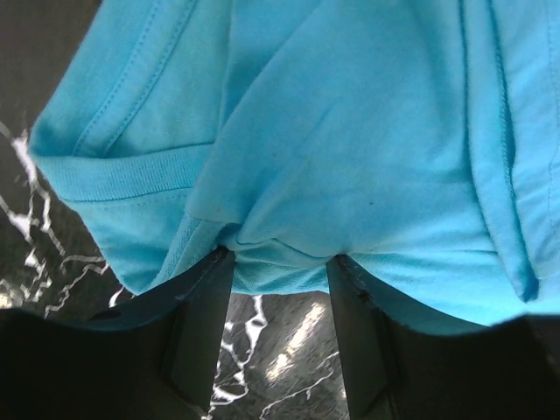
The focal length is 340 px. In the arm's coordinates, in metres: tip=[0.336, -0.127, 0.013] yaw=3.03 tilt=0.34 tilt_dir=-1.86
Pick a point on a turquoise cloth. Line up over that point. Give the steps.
Turquoise cloth: at (290, 133)
Going straight down, the gripper lands at: (277, 257)
Gap right in the image ≈ 0.005 m
Gap up in the image ≈ 0.056 m
Image right, in the arm's axes = (cos(yaw), sin(yaw)) = (cos(3.03), sin(3.03)) = (-0.994, 0.111)
Image up, in the arm's axes = (-sin(yaw), cos(yaw)) = (-0.111, -0.994)
Move = gap right · image right + gap up · image up = 0.005 · (-0.994, 0.111) + 0.056 · (-0.111, -0.994) = (-0.011, -0.055) m
New position = tip + move = (0.336, -0.127) + (-0.011, -0.055) = (0.325, -0.182) m
Distance to move = √((-0.011)² + (-0.055)²) = 0.056 m
Already lined up (within 0.02 m)? 0.056 ≥ 0.02, so no
